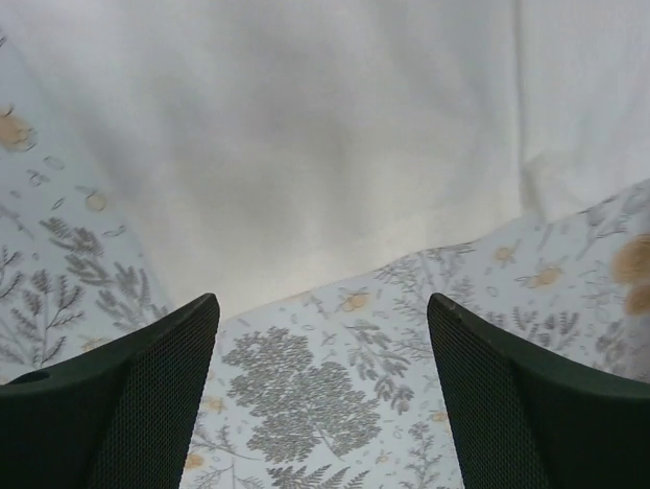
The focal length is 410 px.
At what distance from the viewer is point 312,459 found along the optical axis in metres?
0.34

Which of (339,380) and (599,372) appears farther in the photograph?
(339,380)

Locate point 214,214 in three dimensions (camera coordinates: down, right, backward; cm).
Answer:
(-1.6, -6.0, -22.4)

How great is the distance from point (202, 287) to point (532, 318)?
9.03 inches

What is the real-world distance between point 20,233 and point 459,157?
239 mm

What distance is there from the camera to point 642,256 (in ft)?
0.91

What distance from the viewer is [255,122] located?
0.668ft

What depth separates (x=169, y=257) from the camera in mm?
232

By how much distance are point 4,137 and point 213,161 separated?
0.10 meters

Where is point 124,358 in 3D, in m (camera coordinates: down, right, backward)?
(0.025, -0.043, -0.087)

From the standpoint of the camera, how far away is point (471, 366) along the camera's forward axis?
108 mm

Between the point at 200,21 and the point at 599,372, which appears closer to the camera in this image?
the point at 599,372

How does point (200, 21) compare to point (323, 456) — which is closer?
point (200, 21)

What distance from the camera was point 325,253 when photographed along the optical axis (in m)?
0.24

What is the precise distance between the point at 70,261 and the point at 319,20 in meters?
0.18

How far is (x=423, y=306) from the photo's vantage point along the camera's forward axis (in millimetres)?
274

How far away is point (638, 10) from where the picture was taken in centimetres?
20.2

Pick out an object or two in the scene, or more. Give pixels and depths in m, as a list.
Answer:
- white t-shirt (304, 119): 0.206 m
